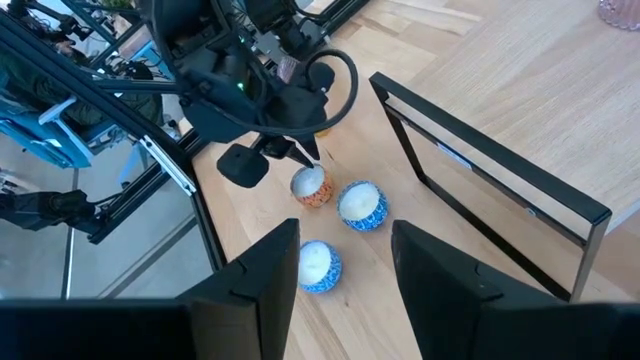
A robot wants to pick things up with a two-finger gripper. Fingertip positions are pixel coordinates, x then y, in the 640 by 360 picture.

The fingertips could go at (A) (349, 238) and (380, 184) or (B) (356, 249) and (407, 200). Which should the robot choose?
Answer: A

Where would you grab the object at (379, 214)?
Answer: [[342, 231], [390, 190]]

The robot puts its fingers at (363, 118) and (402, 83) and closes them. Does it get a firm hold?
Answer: No

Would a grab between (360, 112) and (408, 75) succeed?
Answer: No

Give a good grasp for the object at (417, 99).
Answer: [[432, 167], [487, 128]]

